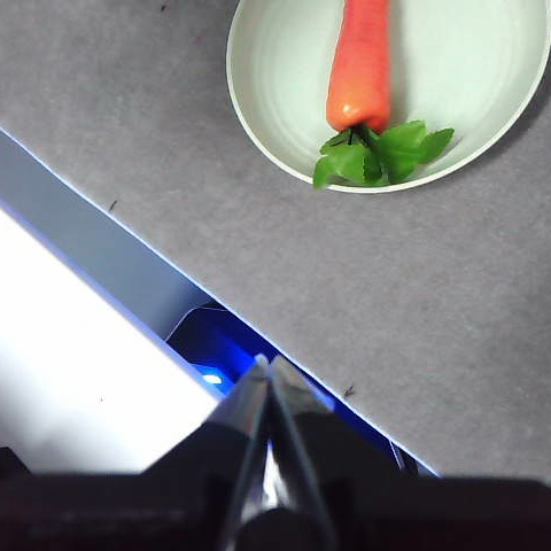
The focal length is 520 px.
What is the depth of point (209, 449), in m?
0.087
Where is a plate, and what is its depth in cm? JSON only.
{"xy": [470, 57], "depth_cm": 32.9}
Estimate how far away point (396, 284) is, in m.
0.325
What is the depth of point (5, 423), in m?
0.383
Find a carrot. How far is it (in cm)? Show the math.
Position in the image: (359, 74)
Endpoints: (332, 66), (389, 66)
Span in the image = 389 - 332 = 57 px
Physical span ≈ 3.5 cm
Distance from the camera = focal length × physical span / span in the image = 520 × 3.5 / 57 = 31.9 cm
